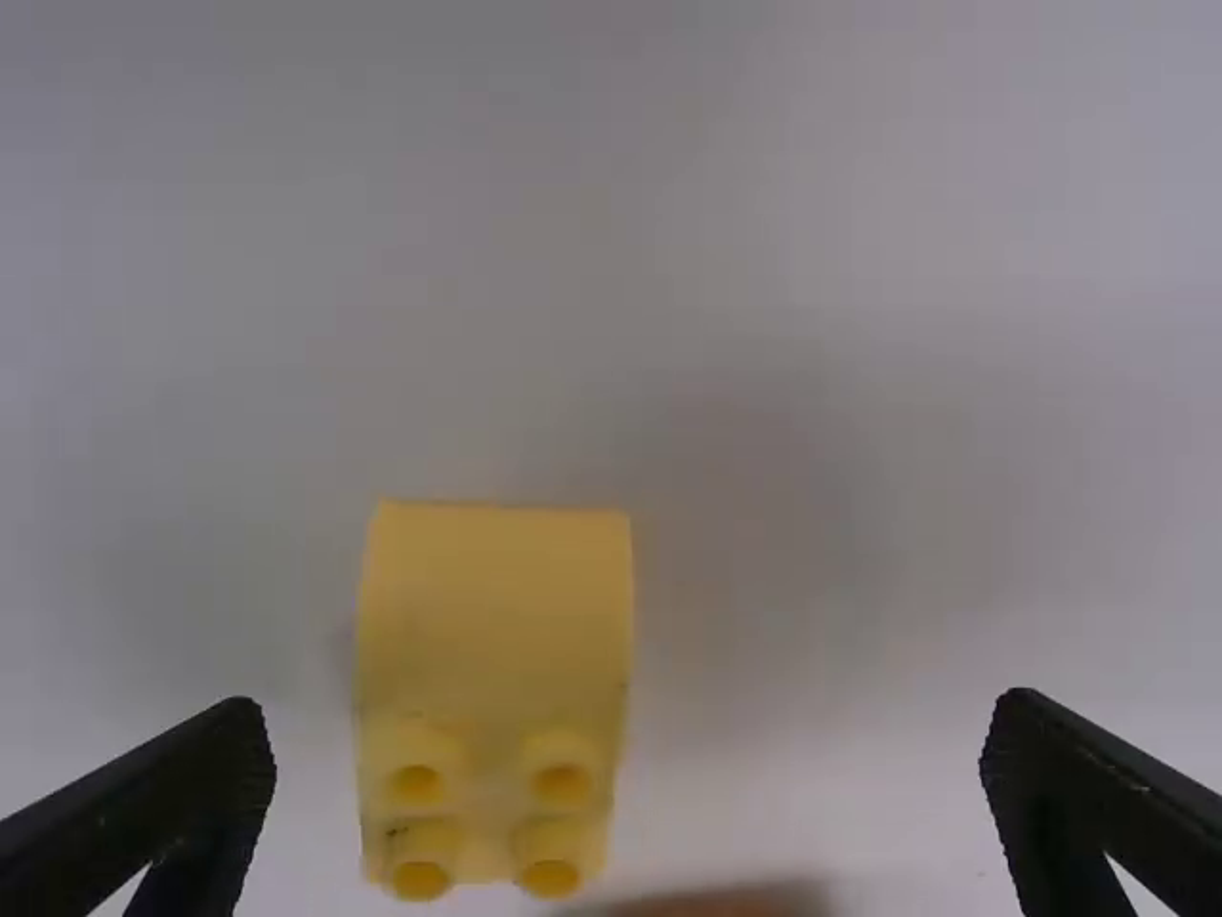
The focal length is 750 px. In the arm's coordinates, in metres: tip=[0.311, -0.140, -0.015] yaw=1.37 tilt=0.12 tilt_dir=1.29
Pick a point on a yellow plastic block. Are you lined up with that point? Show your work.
Yellow plastic block: at (493, 612)
Spot straight below the gripper: (631, 736)
Gap right in the image ≈ -0.015 m
Gap up in the image ≈ 0.023 m
Image right, in the arm's axes = (cos(yaw), sin(yaw)) = (cos(1.37), sin(1.37)) = (0.199, 0.980)
Image up, in the arm's axes = (-sin(yaw), cos(yaw)) = (-0.980, 0.199)
Move = gap right × image right + gap up × image up = -0.015 × (0.199, 0.980) + 0.023 × (-0.980, 0.199) = (-0.026, -0.010) m
Target = tip + move = (0.311, -0.140) + (-0.026, -0.010) = (0.285, -0.150) m
Distance to move = √((-0.026)² + (-0.010)²) = 0.028 m
Lined up (within 0.02 m)? 0.028 ≥ 0.02, so no
